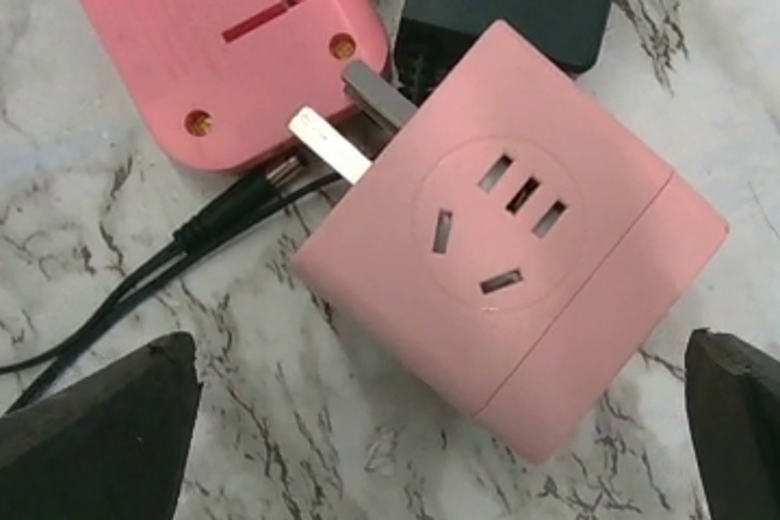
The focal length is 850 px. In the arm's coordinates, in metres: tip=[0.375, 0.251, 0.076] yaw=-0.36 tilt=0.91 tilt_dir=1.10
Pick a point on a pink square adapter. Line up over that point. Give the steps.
Pink square adapter: pixel (512, 248)
Going straight down, the gripper lands at: (445, 354)
Gap right in the image: about 0.012 m
Gap up in the image: about 0.019 m
Image right, in the arm's axes = (cos(yaw), sin(yaw)) = (cos(-0.36), sin(-0.36)) = (0.936, -0.352)
Image up, in the arm's axes = (-sin(yaw), cos(yaw)) = (0.352, 0.936)
Move = gap right * image right + gap up * image up = 0.012 * (0.936, -0.352) + 0.019 * (0.352, 0.936) = (0.018, 0.014) m
New position = tip + move = (0.375, 0.251) + (0.018, 0.014) = (0.393, 0.265) m
Length of the move = sqrt(0.018^2 + 0.014^2) = 0.023 m
Lined up to begin with (within 0.02 m)? 0.023 >= 0.02, so no
